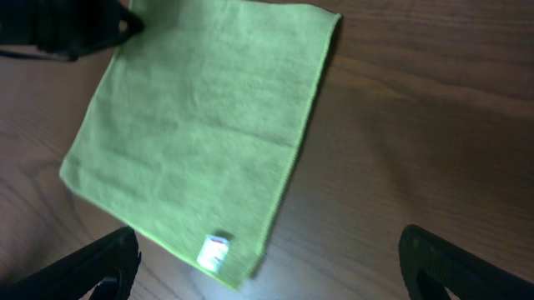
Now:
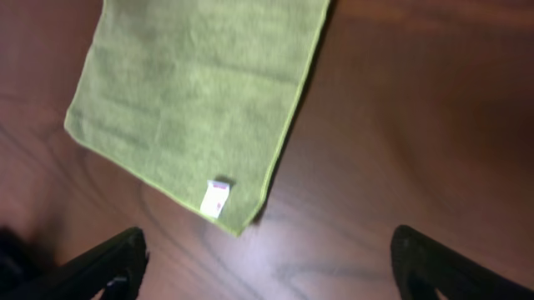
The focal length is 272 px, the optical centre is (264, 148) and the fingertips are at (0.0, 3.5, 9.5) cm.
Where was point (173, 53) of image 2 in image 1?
[176, 112]
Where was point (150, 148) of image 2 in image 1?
[149, 201]
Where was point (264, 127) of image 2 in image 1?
[261, 185]
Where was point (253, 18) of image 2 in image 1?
[252, 86]
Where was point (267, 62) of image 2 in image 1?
[265, 126]
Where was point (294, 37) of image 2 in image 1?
[288, 106]
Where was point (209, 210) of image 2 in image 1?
[206, 264]
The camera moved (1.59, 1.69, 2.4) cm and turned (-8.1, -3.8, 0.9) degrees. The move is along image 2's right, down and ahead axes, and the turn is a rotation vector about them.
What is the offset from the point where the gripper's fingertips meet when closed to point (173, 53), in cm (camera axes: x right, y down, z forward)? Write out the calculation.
Same point in image 1: (176, 112)
Lens distortion: small
Corrected for the turn = (176, 112) rotated by (8.1, 3.8, -0.9) degrees = (192, 74)
Parallax in y = 74 - 53 = 21 px
Pixels from centre = 74 - 148 = -74 px
Depth = (focal length · move down - pixels from centre · move ahead) / parallax = (272 · 1.69 - (-74) · 2.4) / 21 = (459.68 - (-177.6)) / 21 = 637.28 / 21 = 30.3 cm
Right of the camera = (x - centre x) · depth / focal length = (173 - 264) · 30.3 / 272 = -10.1 cm
Down from the camera = (y - centre y) · depth / focal length = (53 - 148) · 30.3 / 272 = -10.6 cm
Offset = (right, down, depth) - fingertips = (-10.1, -10.6, 30.3) - (0.0, 3.5, 9.5) = (-10.1, -14.1, 20.8) cm
Between the fingers? no
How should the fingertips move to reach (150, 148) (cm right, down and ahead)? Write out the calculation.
Same point in image 1: (149, 201)
Lens distortion: small
Corrected for the turn = (149, 201) rotated by (8.1, 3.8, -0.9) degrees = (172, 163)
Parallax in x = 172 - 150 = 22 px
Pixels from centre = 172 - 264 = -92 px
Depth = (focal length · move right - pixels from centre · move ahead) / parallax = (272 · 1.59 - (-92) · 2.4) / 22 = (432.48 - (-220.8)) / 22 = 653.28 / 22 = 29.7 cm
Right of the camera = (x - centre x) · depth / focal length = (150 - 264) · 29.7 / 272 = -12.4 cm
Down from the camera = (y - centre y) · depth / focal length = (148 - 148) · 29.7 / 272 = 0.0 cm
Offset = (right, down, depth) - fingertips = (-12.4, 0.0, 29.7) - (0.0, 3.5, 9.5) = (-12.4, -3.5, 20.2) cm
Between the fingers? no
